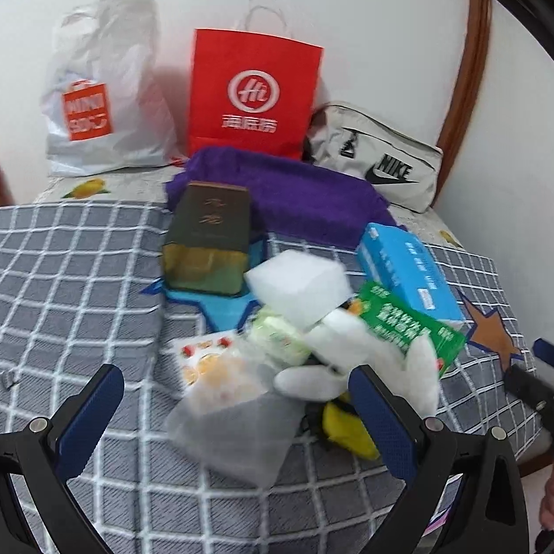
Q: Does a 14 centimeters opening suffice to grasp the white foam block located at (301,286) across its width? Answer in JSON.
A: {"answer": true}
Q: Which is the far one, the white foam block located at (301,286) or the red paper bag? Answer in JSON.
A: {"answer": "red paper bag"}
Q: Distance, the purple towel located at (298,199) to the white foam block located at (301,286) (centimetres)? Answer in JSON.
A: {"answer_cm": 28.7}
